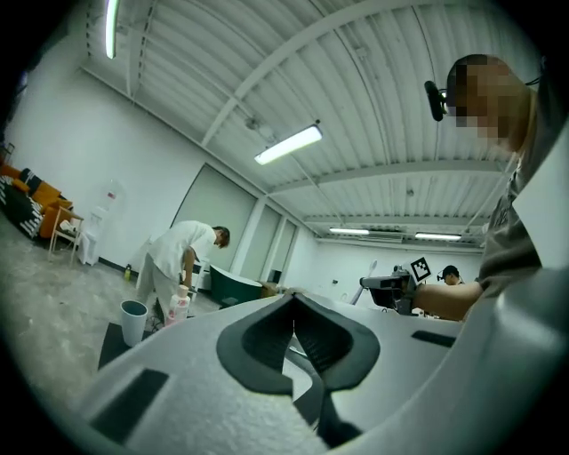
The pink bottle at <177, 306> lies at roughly 1.0 ft from the camera.
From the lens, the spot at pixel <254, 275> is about 11.5 ft away.
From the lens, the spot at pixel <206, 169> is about 8.2 ft away.
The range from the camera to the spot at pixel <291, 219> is 14.4 ft.
